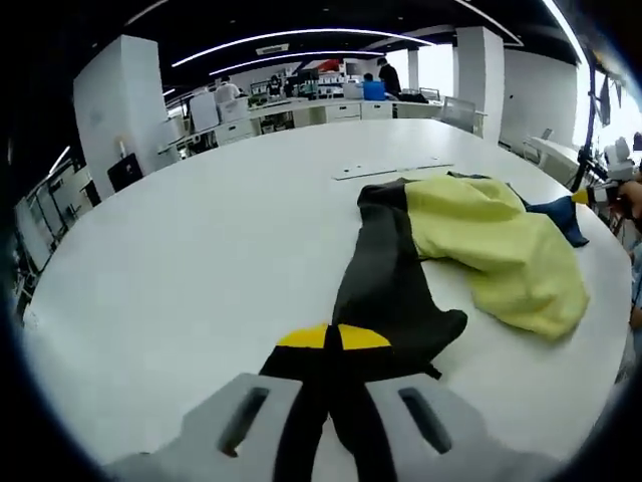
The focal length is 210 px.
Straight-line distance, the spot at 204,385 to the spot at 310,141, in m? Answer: 0.669 meters or so.
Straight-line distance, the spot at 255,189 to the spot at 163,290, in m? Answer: 0.252 meters or so.
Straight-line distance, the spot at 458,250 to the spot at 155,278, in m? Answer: 0.380 meters or so.
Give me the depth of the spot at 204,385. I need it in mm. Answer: About 121 millimeters.
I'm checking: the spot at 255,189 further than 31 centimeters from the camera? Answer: yes
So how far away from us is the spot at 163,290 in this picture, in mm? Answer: About 201 millimeters from the camera.
